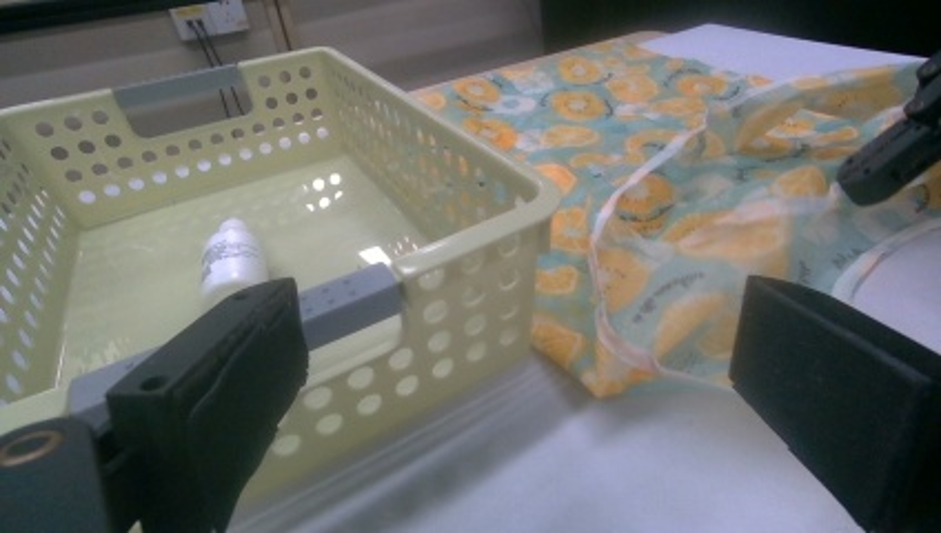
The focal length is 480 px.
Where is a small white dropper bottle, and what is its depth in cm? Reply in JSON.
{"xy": [234, 258], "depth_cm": 23.4}
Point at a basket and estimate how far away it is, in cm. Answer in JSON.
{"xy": [358, 183], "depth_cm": 34.8}
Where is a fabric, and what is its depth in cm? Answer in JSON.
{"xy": [691, 152], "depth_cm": 30.3}
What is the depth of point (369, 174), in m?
0.35
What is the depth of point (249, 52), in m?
1.29
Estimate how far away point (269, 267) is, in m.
0.28
